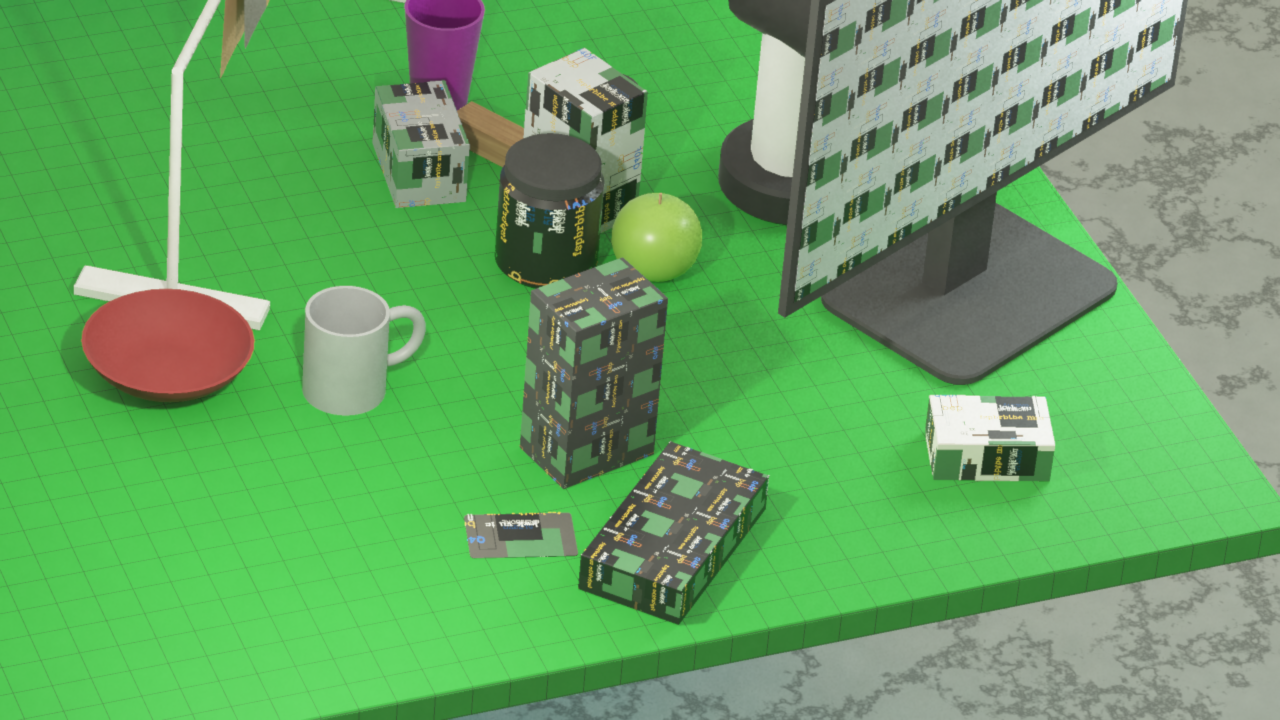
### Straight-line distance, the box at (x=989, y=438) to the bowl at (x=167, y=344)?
~0.7 metres

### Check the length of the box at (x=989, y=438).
~0.1 metres

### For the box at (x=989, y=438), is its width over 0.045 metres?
yes

